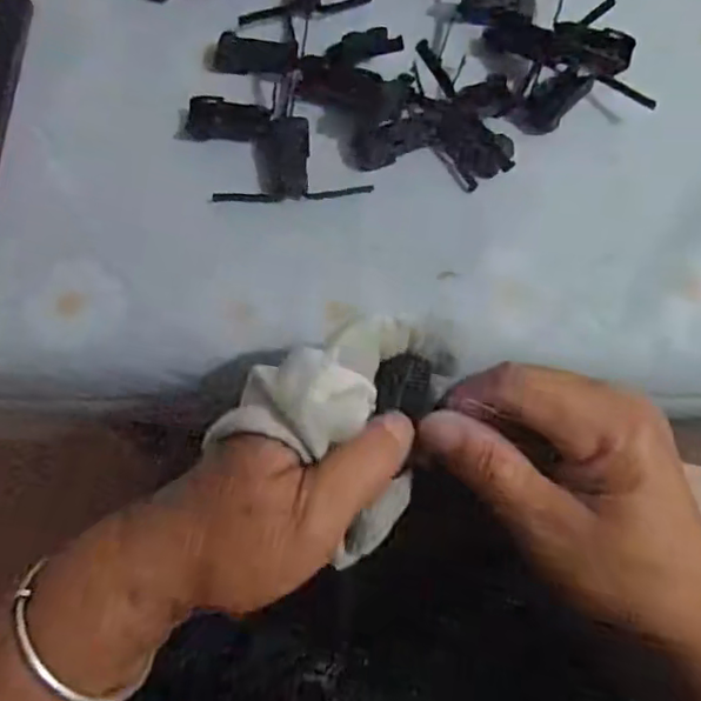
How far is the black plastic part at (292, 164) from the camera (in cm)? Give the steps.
Endpoints: (210, 196), (372, 190)
True size ≈ 8.9 cm
Apparent size = √((372 - 210)² + (196 - 190)²) = 162 px
Focal length ≈ 700 px
Distance = focal length × true size / apparent size = 700 × 8.9 / 162 = 38.5 cm
